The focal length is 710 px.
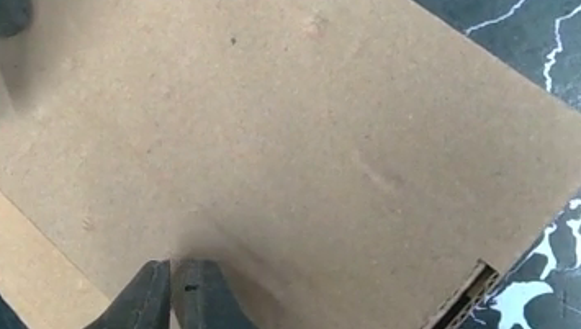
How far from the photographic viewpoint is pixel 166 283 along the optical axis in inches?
5.27

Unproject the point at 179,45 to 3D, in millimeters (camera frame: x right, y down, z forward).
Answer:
(-24, -26, 153)

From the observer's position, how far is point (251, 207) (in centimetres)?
14.7

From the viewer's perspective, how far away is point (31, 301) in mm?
217

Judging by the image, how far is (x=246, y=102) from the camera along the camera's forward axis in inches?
5.81

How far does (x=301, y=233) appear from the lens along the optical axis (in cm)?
14.3

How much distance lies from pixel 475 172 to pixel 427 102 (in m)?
0.016

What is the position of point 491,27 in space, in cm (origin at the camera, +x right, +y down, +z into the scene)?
(4.9, -3.4, 18.5)

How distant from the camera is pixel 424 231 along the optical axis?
0.447ft

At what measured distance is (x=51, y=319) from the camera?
21.4 centimetres

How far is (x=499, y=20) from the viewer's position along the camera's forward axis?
184 millimetres

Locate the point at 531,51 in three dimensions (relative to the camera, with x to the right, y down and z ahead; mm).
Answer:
(58, -27, 182)

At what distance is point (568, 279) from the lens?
0.178 m

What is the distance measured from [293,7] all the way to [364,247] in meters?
0.050

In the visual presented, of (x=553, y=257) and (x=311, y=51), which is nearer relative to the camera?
(x=311, y=51)

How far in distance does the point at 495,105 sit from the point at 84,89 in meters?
0.088

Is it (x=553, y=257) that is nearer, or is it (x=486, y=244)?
(x=486, y=244)

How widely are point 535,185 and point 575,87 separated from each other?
0.193ft

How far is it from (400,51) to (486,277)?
45 mm

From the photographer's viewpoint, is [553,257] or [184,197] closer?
[184,197]
